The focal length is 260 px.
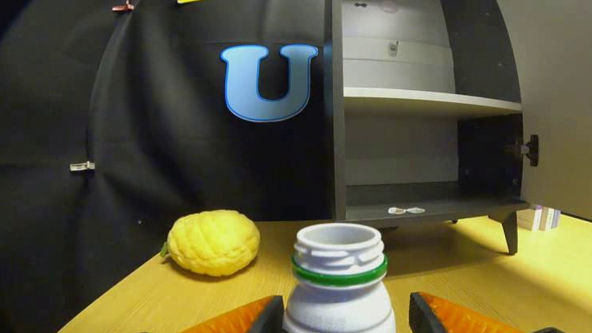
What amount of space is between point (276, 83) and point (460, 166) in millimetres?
588

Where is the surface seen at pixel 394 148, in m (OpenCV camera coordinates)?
(0.231, -0.050, 0.575)

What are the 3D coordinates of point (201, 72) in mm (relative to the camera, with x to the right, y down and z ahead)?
(-313, -335, 737)

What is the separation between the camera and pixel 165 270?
421 millimetres

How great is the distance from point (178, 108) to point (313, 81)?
0.431m

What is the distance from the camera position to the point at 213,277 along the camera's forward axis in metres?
0.409

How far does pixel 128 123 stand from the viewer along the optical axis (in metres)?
0.732

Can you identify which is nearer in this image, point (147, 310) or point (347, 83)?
point (147, 310)

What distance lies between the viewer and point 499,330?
0.065m

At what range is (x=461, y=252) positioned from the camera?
0.417 m

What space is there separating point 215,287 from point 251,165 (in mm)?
449

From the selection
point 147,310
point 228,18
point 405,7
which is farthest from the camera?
point 228,18

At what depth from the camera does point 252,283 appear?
0.390 meters

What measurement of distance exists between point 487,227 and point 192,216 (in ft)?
2.297

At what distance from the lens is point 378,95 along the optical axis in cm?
31.5

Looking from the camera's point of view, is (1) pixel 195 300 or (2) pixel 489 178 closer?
(1) pixel 195 300

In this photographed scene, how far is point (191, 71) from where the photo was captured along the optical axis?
736 millimetres

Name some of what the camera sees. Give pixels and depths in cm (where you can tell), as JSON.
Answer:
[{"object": "bumpy yellow fruit", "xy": [213, 242], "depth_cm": 39.5}, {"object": "dark cabinet", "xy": [425, 101], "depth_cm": 32.4}, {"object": "table", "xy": [578, 270]}]
